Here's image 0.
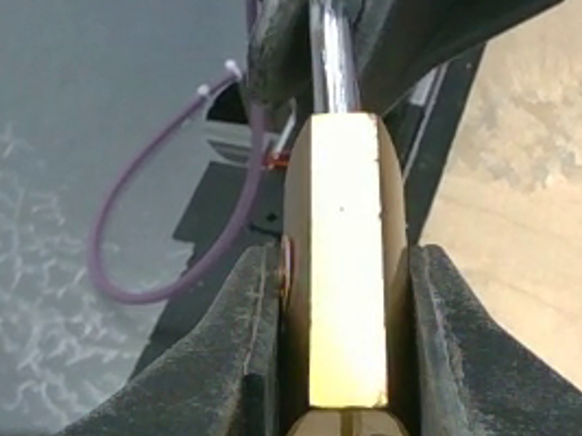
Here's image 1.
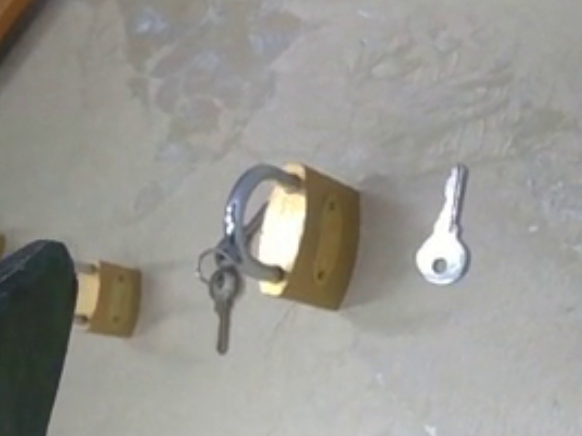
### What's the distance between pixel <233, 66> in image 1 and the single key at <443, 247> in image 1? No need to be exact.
approximately 14 cm

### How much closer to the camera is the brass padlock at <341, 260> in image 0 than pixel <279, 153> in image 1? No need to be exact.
27 cm

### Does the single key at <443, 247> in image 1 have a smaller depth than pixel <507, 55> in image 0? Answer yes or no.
yes

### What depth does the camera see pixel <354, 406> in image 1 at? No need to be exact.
approximately 35 cm

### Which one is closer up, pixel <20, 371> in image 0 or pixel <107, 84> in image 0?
pixel <20, 371> in image 0

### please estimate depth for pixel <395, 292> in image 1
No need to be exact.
approximately 35 cm

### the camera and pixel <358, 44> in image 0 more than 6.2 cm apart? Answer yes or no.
yes

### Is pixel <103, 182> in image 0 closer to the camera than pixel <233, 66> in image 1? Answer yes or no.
no

